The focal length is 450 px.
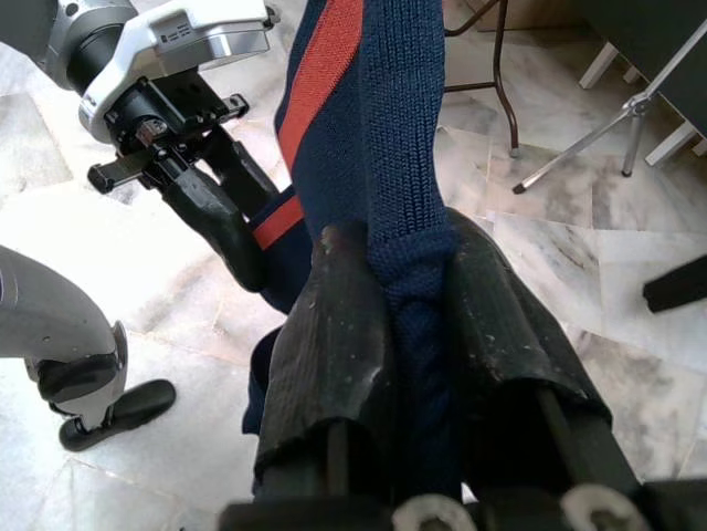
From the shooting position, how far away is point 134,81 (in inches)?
8.49

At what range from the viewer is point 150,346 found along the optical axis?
0.876 metres

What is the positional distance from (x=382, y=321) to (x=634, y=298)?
1.315 m

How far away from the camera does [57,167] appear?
3.397 ft

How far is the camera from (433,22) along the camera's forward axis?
0.076 m

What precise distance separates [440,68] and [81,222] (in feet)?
3.578

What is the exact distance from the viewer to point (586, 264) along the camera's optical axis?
1179mm

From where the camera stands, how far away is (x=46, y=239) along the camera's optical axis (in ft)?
3.103

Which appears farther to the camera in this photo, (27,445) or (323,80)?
(27,445)

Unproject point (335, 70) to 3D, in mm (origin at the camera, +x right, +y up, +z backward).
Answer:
(-4, 45, -107)

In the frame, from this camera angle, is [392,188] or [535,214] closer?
[392,188]

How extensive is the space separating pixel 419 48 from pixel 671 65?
1243 millimetres

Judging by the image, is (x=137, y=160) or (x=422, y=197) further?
(x=137, y=160)

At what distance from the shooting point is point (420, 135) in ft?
0.240

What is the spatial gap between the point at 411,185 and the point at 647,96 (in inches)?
50.91

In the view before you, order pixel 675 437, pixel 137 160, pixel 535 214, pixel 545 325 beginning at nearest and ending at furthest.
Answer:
pixel 545 325
pixel 137 160
pixel 675 437
pixel 535 214

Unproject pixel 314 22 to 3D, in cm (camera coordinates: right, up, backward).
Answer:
(-1.0, 6.2, -11.7)

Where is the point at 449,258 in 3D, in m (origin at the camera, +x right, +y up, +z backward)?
(0.015, 0.000, -0.071)

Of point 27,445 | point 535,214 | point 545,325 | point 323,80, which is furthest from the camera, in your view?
point 535,214

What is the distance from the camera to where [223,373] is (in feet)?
2.880

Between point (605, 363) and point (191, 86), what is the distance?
109.8 cm

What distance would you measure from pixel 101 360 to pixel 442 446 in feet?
1.668

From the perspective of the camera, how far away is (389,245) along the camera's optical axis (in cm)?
6.8
